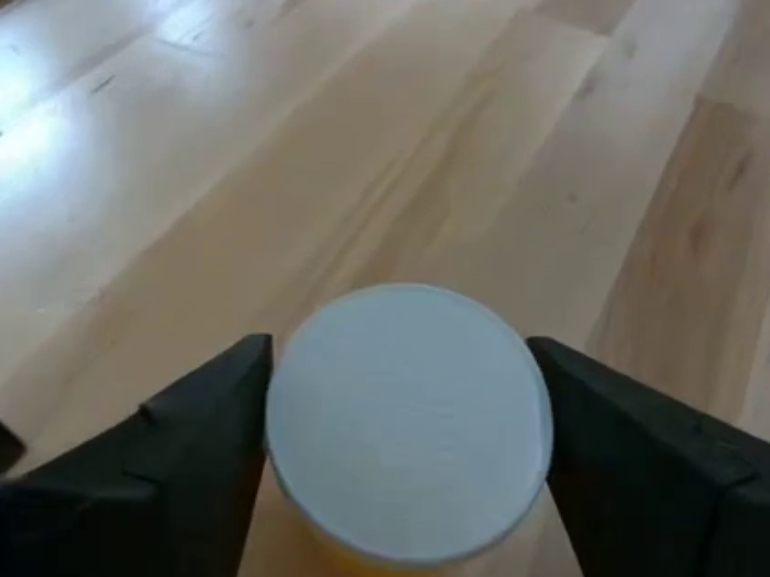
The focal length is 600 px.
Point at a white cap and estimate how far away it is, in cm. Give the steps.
Pixel: (410, 412)
Edge pixels: (267, 425), (550, 425)
Size in the image = 550 - 267 = 283 px
True size ~ 4.3 cm
Depth = focal length * true size / size in the image = 600 * 4.3 / 283 = 9.1 cm
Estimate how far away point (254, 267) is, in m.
0.209
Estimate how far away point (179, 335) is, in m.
0.193
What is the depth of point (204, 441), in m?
0.069
